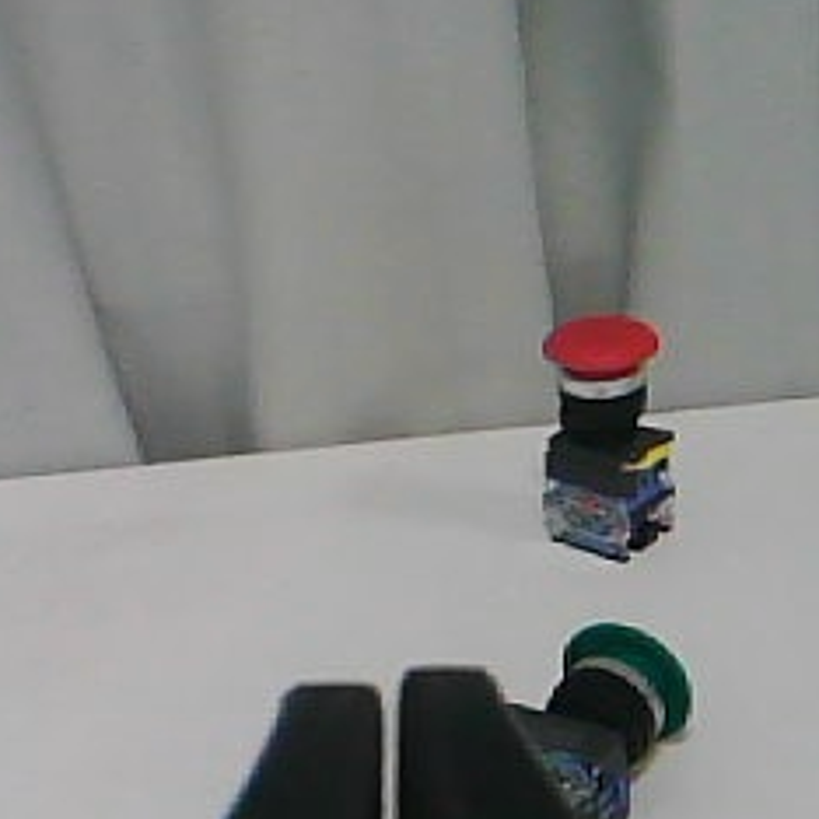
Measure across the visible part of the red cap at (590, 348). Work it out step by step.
Physical size ≈ 3.8 cm
Endpoints: (544, 348), (659, 348)
Apparent size = 659 - 544 = 115 px
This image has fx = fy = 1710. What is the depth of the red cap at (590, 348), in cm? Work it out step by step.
Depth = focal length × physical size / apparent size = 1710 × 3.8 / 115 = 56.5 cm
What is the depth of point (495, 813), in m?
0.094
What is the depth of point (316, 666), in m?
0.540
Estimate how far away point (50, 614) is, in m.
0.588
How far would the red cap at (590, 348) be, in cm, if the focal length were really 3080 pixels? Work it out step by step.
Depth = focal length × physical size / apparent size = 3080 × 3.8 / 115 = 101.8 cm
